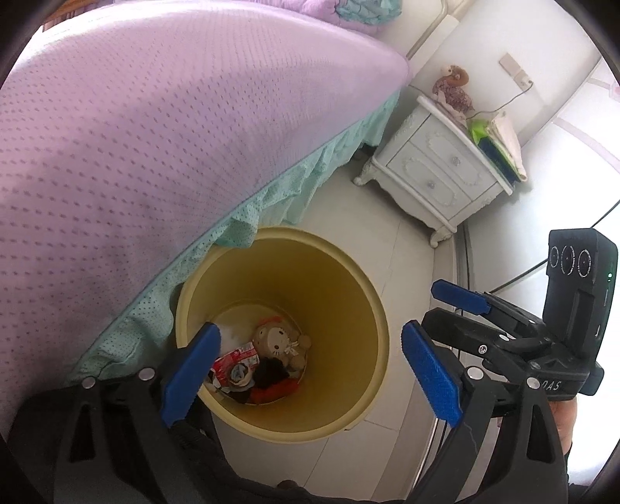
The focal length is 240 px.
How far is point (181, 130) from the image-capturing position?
0.078m

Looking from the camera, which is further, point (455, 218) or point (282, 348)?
point (455, 218)

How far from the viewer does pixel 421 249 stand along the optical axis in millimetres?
948

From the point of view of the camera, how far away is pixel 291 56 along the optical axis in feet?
0.424

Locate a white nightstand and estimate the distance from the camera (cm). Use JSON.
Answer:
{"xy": [438, 171], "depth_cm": 76.9}

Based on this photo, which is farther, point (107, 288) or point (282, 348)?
point (282, 348)

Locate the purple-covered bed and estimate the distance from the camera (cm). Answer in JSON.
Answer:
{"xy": [155, 116], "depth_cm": 6.3}

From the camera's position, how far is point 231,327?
47.4 centimetres

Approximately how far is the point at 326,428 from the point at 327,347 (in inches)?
8.64

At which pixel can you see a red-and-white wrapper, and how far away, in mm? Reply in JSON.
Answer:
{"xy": [236, 361], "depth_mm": 433}

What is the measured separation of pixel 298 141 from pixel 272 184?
64 mm

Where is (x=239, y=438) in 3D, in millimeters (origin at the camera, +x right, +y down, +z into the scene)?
(-157, 392, 396)

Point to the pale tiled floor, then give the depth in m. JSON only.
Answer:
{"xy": [407, 240], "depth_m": 0.936}

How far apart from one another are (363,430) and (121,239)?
0.667 metres

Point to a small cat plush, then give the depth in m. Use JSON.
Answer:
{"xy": [275, 343], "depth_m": 0.470}

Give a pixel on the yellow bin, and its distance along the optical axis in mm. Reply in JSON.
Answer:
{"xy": [349, 310], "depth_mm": 397}

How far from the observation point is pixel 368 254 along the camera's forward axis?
80.0cm

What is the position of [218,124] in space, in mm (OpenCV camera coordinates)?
(-45, -66, 97)

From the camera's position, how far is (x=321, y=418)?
0.886ft

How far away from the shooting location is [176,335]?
0.217 m

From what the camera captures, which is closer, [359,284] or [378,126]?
[359,284]

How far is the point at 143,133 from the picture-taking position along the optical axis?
0.061 meters

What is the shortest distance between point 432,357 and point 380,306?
28.1 cm
